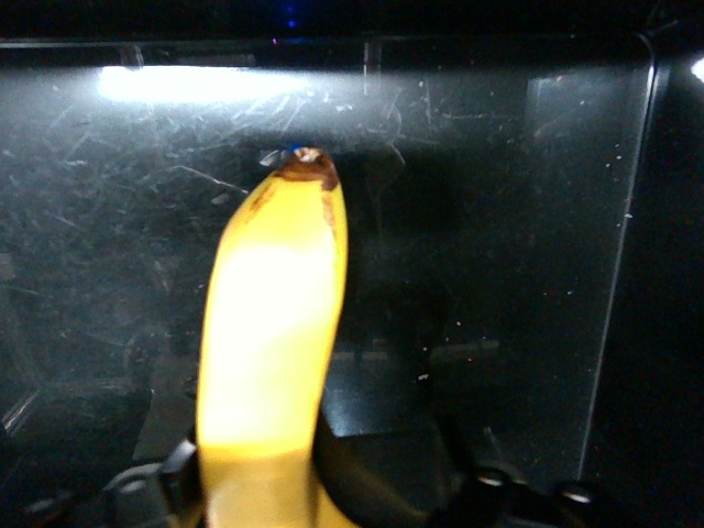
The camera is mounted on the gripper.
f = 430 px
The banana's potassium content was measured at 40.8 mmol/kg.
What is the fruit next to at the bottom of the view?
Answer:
The banana is next to the black gripper parts.
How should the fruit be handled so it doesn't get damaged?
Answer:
Hold it gently with light pressure, since it can bruise or squash easily.
Who's closer to the camera, pixel 322,116 or pixel 358,464?
Answer:
Pixel 322,116
I'm checking: pixel 417,281 further than 28 centimetres from the camera? (yes/no)
Answer:
No
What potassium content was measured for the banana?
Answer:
40.8 mmol/kg
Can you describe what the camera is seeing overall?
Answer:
A yellow banana with a brown tip sticks up from the bottom of the view, brightly lit so that part of it looks almost white. Behind it is a dark, shiny, scratched surface with small specks and a bright reflection of a light near the top. Black gripper parts are visible along the lower edge.
How do pixel 528,128 and the banana @ 270,331 compare, which is closer to the camera?
Answer:
The banana @ 270,331
